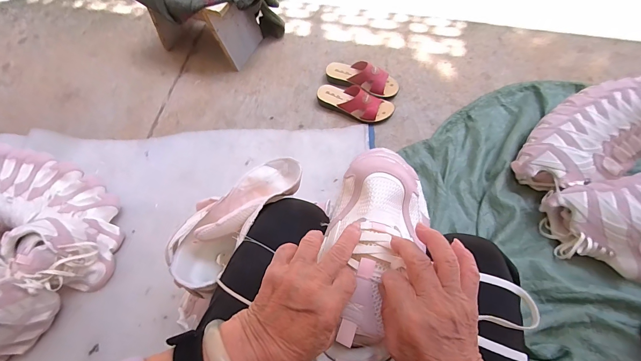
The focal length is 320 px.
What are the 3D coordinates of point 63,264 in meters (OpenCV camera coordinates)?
(-0.570, 0.185, 0.700)

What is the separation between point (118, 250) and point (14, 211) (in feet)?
0.766

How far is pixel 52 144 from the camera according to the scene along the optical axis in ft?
2.918

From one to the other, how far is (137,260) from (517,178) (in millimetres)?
1012

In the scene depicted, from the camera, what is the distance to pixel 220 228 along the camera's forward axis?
43.9 cm

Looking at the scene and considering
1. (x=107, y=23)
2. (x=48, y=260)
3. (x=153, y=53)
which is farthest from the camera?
(x=107, y=23)

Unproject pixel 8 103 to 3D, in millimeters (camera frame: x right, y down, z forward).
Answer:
(-1047, -257, 1062)

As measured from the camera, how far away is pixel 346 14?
116.1 cm

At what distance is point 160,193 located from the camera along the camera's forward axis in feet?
2.886

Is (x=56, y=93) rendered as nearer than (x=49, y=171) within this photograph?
No

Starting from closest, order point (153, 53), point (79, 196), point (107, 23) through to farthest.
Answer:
1. point (79, 196)
2. point (153, 53)
3. point (107, 23)

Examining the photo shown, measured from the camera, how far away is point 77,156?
2.911 feet

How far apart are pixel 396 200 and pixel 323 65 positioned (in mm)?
823

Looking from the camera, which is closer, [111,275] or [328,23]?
[111,275]

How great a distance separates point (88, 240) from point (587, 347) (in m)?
1.141

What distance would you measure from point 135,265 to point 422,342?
0.785m

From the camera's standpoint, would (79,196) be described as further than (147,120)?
No

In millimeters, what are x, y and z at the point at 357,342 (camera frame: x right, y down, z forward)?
(40, 173, 338)

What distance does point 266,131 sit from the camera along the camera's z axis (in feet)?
3.082

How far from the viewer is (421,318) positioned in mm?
240

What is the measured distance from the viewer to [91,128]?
97.4cm

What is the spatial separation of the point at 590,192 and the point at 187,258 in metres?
0.819

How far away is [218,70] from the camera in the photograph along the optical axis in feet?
3.549
